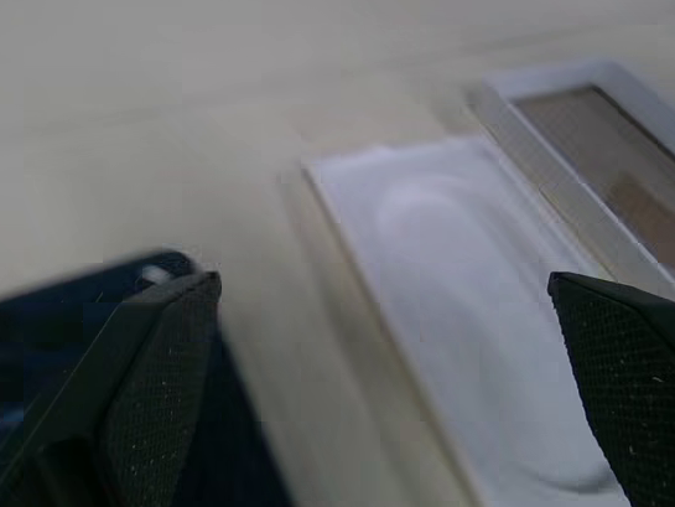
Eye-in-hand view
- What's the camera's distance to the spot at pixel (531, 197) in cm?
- 23.3 centimetres
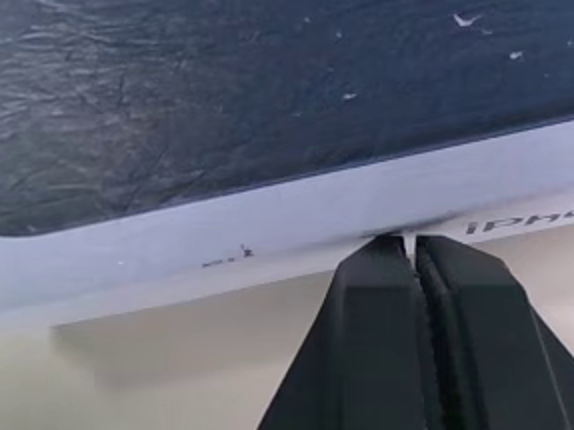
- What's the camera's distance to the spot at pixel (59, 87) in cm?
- 9.9 centimetres
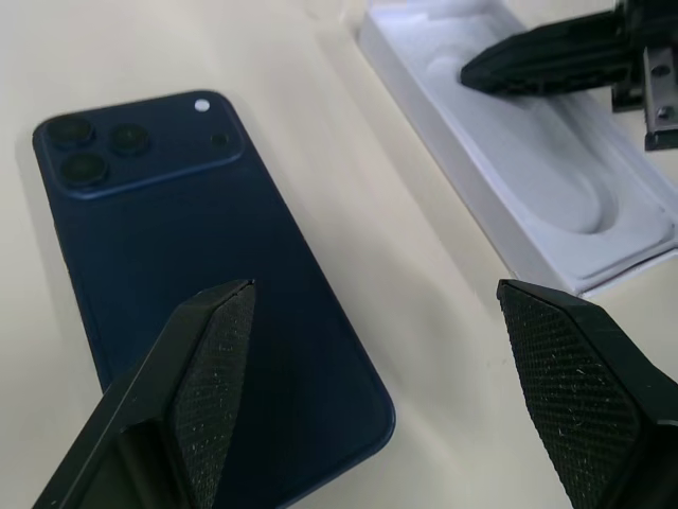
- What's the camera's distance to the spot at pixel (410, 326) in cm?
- 15.6 centimetres
